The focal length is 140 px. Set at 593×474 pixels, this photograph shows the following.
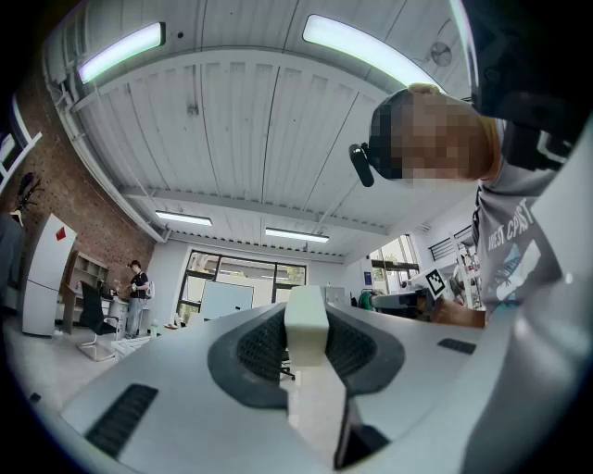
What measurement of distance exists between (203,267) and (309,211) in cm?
349.1

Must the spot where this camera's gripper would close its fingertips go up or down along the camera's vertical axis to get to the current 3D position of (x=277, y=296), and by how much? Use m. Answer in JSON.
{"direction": "down", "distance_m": 1.692}

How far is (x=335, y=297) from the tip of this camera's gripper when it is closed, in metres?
3.79

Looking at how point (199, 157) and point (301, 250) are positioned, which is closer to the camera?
point (199, 157)

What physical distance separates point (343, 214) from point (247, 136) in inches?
77.46

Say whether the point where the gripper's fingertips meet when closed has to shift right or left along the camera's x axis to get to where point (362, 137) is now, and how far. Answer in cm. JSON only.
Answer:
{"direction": "right", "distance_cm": 68.9}

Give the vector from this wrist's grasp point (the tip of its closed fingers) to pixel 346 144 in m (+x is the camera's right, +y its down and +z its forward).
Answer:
(0.520, -1.093, 1.270)

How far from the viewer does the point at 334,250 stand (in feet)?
13.46

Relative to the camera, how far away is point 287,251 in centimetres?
409.9

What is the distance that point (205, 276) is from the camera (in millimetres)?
3503

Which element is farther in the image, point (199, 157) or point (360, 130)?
point (199, 157)

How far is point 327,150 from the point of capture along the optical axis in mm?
1470

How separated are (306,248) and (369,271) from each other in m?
2.97

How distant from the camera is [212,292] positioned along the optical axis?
9.366 feet

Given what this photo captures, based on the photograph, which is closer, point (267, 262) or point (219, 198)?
point (219, 198)

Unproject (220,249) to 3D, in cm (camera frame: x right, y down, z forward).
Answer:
(-235.7, 39.5, 382.4)

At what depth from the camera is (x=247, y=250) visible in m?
3.80

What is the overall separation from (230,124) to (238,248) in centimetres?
315.6

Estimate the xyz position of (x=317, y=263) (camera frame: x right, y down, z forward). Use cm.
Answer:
(56.4, 85.8, 433.4)

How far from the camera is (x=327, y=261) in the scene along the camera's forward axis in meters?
4.33

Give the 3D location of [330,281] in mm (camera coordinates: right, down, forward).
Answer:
(950, 1410, 4137)

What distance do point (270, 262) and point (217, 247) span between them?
64.70 inches

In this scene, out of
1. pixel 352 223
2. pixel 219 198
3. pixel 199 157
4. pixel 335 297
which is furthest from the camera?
pixel 335 297

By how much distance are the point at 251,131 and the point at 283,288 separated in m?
3.79

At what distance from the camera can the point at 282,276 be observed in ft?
13.46

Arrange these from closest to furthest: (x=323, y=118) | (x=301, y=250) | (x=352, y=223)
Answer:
1. (x=323, y=118)
2. (x=352, y=223)
3. (x=301, y=250)

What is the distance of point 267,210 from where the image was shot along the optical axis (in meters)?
2.26
